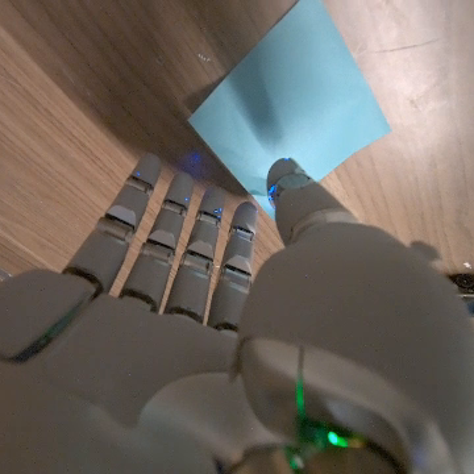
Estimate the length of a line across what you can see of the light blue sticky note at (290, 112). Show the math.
Actual size ≈ 7.5 cm
Edges: (249, 54), (331, 168)
Size in the image = √((331 - 249)² + (168 - 54)²) = 140 px
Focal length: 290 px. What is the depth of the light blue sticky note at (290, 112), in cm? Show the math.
Depth = focal length · actual size / size in the image = 290 · 7.5 / 140 = 15.5 cm
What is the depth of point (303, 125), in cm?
15.9
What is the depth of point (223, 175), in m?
0.192
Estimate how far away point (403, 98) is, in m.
0.142
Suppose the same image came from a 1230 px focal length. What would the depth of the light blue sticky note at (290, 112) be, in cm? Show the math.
Depth = focal length · actual size / size in the image = 1230 · 7.5 / 140 = 65.9 cm
